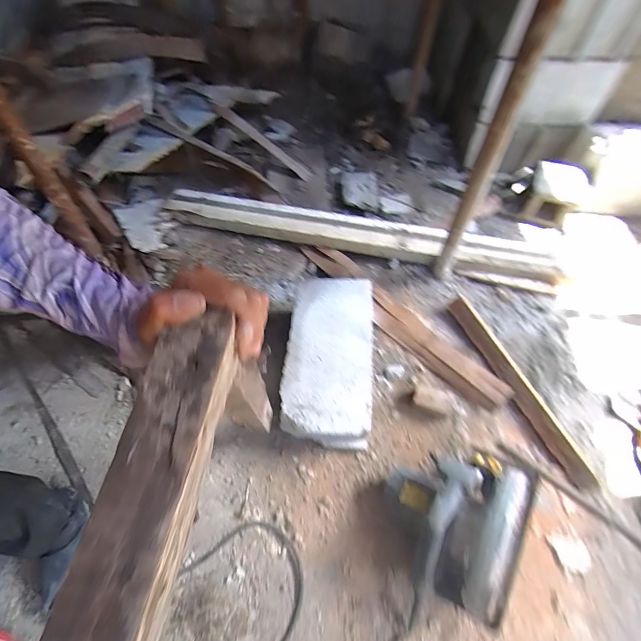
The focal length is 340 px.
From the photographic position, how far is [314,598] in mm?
640

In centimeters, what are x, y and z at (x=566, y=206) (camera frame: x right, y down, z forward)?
(75.6, -34.9, 105.3)

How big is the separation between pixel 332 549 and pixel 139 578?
59.6 centimetres

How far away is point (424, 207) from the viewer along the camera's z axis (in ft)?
3.900

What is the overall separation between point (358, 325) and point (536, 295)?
21.07 inches

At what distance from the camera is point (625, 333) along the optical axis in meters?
0.923

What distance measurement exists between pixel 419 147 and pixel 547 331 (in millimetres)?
863

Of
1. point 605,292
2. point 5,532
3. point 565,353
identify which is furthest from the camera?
point 605,292

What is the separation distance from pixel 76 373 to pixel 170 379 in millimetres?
822

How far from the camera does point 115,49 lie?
127.0 centimetres

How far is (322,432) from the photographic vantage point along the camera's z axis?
2.258ft

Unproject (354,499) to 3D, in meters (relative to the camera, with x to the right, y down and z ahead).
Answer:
(0.072, 0.383, 0.733)

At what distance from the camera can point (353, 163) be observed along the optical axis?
1.349m

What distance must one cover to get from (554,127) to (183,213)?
1283 millimetres

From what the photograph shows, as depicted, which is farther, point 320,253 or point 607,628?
point 320,253

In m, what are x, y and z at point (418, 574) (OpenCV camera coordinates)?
(0.167, 0.435, 0.588)

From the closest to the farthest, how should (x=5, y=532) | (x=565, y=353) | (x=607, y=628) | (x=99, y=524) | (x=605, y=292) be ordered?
(x=99, y=524) < (x=5, y=532) < (x=607, y=628) < (x=565, y=353) < (x=605, y=292)

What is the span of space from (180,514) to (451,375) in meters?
0.747

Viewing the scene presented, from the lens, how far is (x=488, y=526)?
549 millimetres

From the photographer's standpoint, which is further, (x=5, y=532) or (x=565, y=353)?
(x=565, y=353)

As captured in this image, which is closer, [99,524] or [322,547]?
[99,524]

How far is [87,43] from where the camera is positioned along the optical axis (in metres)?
1.295

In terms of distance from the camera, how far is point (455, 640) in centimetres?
60.3
